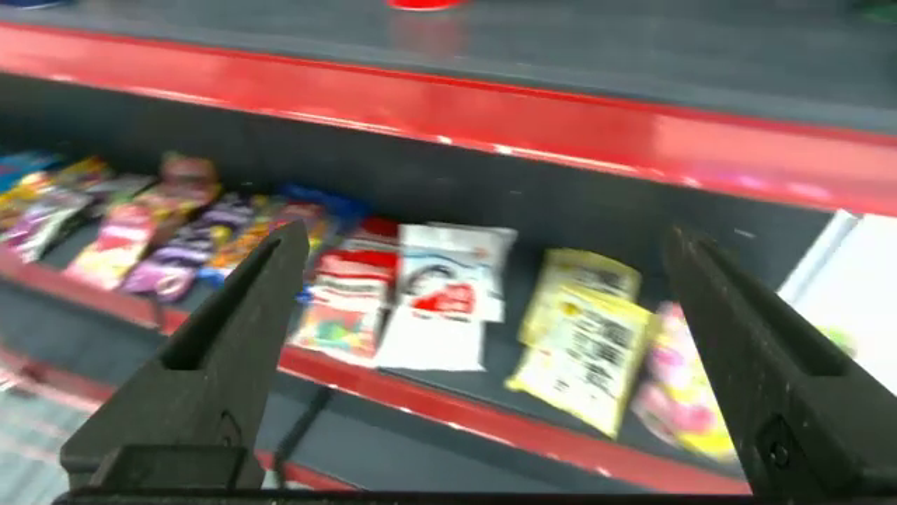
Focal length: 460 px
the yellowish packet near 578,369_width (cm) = 12.0
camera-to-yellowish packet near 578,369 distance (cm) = 58.3
